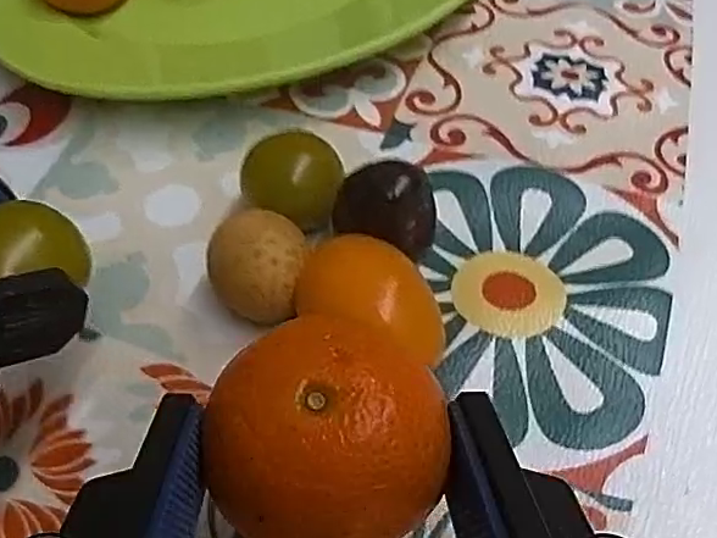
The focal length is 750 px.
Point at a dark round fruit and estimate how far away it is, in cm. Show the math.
Pixel: (384, 198)
Edges: (340, 187), (435, 218)
Size in the image = √((435 - 340)² + (218 - 187)²) = 100 px
Physical size ≈ 2.4 cm
Distance from the camera = focal length × physical size / size in the image = 750 × 2.4 / 100 = 18.0 cm
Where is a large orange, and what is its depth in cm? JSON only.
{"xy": [323, 417], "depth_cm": 9.8}
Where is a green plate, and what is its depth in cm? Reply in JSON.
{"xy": [310, 5], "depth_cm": 26.7}
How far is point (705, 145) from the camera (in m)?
0.212
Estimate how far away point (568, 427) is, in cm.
16.0
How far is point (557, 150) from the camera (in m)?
0.216
